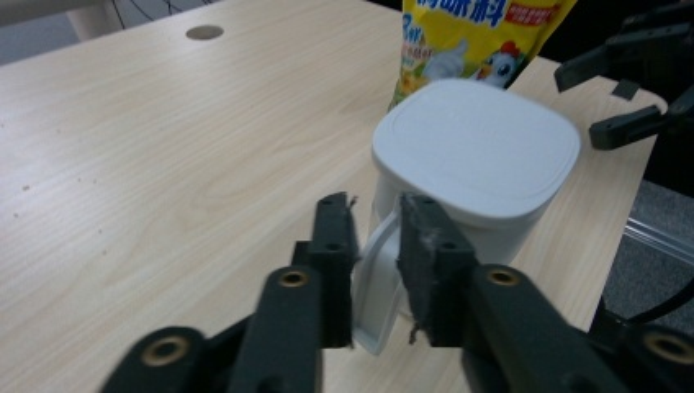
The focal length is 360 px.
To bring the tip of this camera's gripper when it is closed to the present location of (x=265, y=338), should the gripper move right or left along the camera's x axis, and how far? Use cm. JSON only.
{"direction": "left", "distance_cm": 2.3}

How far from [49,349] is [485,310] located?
0.766 ft

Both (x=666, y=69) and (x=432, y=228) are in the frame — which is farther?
(x=666, y=69)

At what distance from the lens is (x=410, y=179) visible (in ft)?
0.43

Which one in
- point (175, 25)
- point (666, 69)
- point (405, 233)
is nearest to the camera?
point (405, 233)

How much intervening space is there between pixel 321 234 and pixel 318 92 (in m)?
0.32

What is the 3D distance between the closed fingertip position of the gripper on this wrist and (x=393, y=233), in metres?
0.03

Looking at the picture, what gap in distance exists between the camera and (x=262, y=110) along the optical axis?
1.153ft

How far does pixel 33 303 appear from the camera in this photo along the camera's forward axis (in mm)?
207

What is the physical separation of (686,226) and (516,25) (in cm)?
117.4

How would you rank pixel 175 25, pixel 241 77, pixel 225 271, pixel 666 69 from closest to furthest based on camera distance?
pixel 225 271
pixel 666 69
pixel 241 77
pixel 175 25

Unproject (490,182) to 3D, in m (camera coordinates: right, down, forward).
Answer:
(0.052, -0.005, 0.130)

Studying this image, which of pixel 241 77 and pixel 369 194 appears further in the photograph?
pixel 241 77

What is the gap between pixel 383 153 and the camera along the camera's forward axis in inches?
5.42

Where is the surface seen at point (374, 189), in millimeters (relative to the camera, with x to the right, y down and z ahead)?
(21, -6, 284)

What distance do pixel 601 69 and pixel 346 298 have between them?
33.7cm

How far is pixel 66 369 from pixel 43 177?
166mm

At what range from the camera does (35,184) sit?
27.1 centimetres

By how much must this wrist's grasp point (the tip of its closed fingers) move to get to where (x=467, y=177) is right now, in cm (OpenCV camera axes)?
(3.5, -1.5, 1.7)

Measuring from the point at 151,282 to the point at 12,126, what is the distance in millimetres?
234

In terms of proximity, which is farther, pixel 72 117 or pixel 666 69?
pixel 72 117

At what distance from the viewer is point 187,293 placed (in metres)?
0.22

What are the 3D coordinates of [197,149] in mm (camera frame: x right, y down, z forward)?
(-130, -41, 306)

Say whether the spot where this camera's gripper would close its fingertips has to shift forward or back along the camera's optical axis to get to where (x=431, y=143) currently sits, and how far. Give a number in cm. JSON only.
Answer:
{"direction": "forward", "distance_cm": 3.0}

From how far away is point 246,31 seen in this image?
0.48 m

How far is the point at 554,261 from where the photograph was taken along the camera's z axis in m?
0.24

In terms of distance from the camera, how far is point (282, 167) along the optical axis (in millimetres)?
296
